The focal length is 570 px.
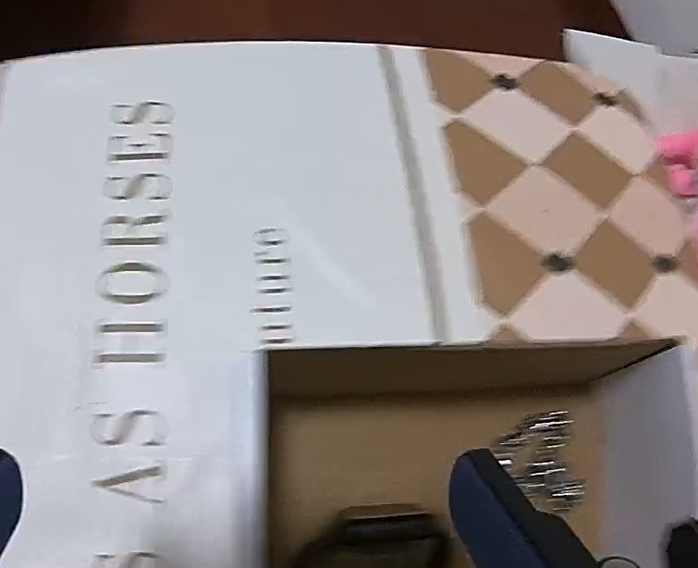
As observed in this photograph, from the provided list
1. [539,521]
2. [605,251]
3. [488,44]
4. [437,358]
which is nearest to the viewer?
[539,521]

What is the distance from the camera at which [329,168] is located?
0.908ft

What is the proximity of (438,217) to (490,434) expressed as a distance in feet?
0.35

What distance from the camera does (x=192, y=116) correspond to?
27.3 centimetres

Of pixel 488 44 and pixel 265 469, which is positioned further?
pixel 488 44

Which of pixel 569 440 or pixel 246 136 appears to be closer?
pixel 569 440

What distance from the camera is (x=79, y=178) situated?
0.812 feet

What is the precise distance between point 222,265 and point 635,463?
0.682 feet

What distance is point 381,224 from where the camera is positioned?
27.1 cm

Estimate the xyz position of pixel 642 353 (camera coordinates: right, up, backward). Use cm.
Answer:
(12.4, -2.8, -21.3)

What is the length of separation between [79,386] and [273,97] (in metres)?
0.17

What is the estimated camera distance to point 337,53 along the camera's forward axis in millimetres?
309

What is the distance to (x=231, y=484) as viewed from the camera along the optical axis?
0.699 ft

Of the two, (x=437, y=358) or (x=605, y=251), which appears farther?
(x=605, y=251)

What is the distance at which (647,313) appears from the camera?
28.7 cm

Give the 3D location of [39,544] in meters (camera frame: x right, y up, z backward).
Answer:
(-0.119, -0.106, -0.185)

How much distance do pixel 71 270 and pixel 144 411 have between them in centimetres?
7.2

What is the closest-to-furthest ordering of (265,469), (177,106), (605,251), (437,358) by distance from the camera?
(437,358) < (265,469) < (177,106) < (605,251)

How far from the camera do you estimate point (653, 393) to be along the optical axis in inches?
8.50

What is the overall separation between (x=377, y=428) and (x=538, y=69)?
0.25 meters

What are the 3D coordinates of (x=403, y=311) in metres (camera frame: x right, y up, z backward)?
(0.025, -0.012, -0.257)

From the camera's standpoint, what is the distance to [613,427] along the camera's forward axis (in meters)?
0.24
